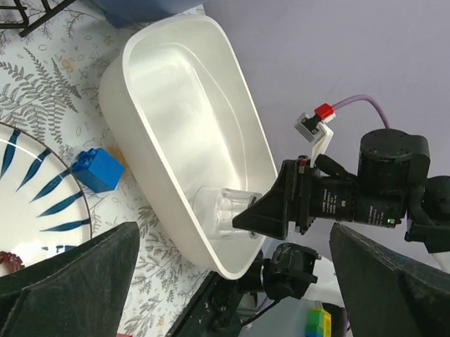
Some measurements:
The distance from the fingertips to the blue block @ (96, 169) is 25.2 cm.
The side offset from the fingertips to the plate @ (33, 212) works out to 19.5 cm left.
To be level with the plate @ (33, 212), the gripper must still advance 9.9 cm.
